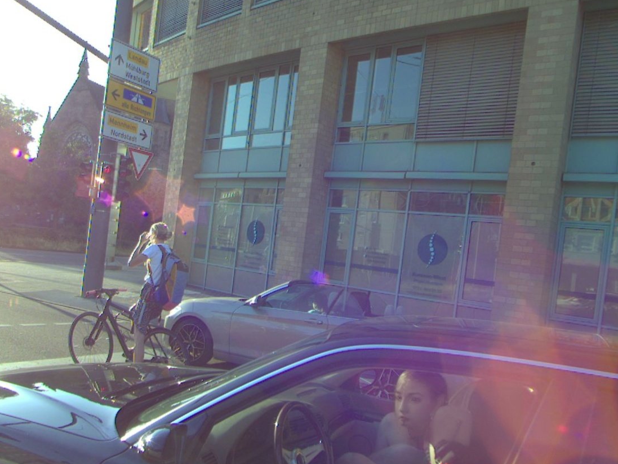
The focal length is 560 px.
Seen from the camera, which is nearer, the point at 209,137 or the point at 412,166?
the point at 412,166

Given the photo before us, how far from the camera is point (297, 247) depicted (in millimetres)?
14598

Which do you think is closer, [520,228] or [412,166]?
[520,228]

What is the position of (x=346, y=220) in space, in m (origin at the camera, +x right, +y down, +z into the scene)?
(0.92, -0.27, 14.77)

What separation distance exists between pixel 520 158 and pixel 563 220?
1.50 metres

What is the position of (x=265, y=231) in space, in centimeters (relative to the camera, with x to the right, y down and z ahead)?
(-130, -1, 1632)

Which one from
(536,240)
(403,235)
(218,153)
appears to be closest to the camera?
(536,240)

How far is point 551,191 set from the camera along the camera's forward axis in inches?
457

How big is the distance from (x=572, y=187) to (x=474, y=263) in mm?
2351

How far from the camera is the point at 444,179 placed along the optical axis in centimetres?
1314

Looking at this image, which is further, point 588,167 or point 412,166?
point 412,166

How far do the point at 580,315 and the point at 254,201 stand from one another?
11017 millimetres

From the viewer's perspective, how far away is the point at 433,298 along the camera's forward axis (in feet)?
43.8

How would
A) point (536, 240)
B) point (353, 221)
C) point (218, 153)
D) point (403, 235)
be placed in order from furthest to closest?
point (218, 153)
point (353, 221)
point (403, 235)
point (536, 240)

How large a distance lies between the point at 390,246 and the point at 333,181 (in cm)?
234

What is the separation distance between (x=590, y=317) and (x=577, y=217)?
3635 millimetres

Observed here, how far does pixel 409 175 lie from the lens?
44.4ft

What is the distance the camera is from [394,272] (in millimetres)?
13867

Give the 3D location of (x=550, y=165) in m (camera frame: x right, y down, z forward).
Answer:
(4.59, -1.22, 11.67)

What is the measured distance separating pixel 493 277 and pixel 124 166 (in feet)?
51.3

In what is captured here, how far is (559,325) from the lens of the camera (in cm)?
1202

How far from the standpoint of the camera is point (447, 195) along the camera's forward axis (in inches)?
554

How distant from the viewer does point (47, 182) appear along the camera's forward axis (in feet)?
169
